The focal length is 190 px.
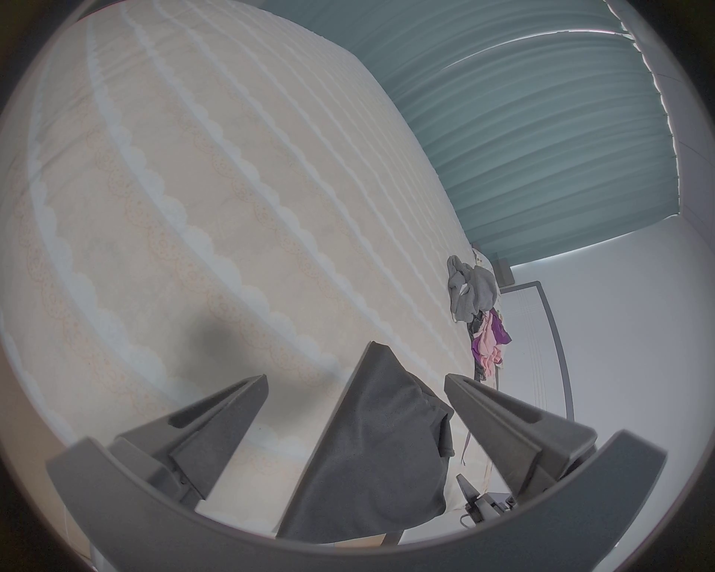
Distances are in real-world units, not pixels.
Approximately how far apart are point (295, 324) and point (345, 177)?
0.693 feet

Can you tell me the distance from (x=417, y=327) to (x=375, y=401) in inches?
6.30

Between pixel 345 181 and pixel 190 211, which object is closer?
pixel 190 211

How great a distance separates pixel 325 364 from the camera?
16.2 centimetres

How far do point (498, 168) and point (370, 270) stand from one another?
1.536 meters

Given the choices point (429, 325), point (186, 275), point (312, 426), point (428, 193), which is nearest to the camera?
point (186, 275)

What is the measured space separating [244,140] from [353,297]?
196 mm

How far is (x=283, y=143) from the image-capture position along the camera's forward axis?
177 mm

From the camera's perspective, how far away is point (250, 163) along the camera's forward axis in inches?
5.67

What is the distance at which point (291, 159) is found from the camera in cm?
18.1

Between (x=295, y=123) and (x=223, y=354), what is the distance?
27.2cm

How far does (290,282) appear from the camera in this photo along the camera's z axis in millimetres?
156

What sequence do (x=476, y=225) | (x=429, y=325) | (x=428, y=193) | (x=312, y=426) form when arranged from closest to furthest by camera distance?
(x=312, y=426)
(x=429, y=325)
(x=428, y=193)
(x=476, y=225)

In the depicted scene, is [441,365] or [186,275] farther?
[441,365]

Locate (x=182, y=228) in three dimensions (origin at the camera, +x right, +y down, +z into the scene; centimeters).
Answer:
(-11.5, -3.8, 9.7)

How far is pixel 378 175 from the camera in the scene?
334mm

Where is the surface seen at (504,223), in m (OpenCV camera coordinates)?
(1.212, -0.520, 1.305)

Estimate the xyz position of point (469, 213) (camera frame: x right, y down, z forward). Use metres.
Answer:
(0.922, -0.601, 1.389)

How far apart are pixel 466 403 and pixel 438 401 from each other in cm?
27.7

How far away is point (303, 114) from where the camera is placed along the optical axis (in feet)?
0.695

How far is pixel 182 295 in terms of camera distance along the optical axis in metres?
0.093

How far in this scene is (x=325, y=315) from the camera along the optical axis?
0.175 m

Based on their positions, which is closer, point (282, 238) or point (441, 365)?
point (282, 238)
